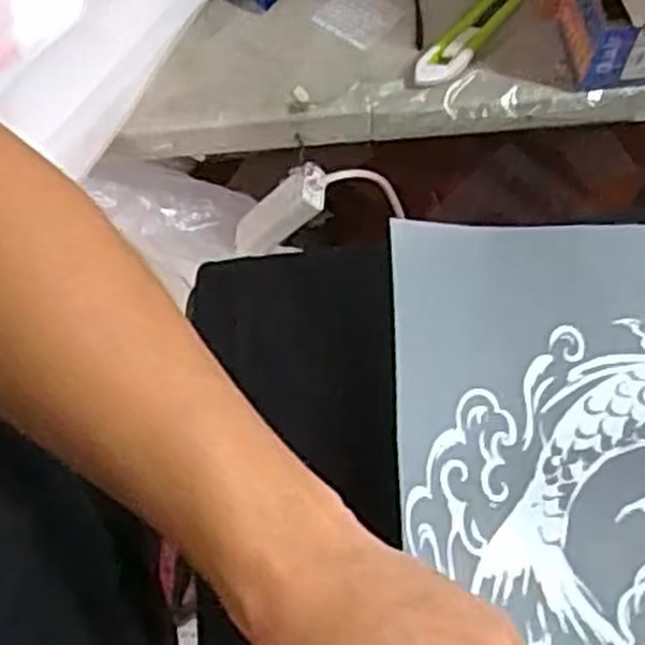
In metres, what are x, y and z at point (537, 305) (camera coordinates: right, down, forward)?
(0.111, -0.009, 0.438)

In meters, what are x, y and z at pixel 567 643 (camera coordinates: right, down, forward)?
(0.105, 0.137, 0.378)

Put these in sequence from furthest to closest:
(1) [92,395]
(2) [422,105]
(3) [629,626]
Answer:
1. (2) [422,105]
2. (3) [629,626]
3. (1) [92,395]

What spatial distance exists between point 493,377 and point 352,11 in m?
0.402

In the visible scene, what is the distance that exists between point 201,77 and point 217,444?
0.433 m

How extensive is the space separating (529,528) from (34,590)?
0.210 m

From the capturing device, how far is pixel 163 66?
0.689 m

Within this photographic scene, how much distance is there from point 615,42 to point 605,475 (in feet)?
1.120

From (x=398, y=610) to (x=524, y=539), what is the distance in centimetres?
11.4

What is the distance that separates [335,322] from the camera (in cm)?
46.9

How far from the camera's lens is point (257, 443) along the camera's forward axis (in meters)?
0.332

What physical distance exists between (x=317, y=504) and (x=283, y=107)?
0.403 metres

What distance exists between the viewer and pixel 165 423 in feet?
1.052

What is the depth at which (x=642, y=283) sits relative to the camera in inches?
17.24

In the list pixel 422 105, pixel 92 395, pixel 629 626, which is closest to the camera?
pixel 92 395

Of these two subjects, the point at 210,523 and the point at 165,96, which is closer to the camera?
the point at 210,523

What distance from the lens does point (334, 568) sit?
1.034ft

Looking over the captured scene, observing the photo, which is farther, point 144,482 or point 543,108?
point 543,108

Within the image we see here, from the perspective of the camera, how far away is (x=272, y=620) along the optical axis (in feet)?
1.020

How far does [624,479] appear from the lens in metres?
0.407

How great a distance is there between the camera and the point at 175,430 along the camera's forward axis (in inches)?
12.65

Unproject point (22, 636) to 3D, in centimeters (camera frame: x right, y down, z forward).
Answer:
(-10.8, 11.2, 32.9)

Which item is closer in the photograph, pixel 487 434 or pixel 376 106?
pixel 487 434
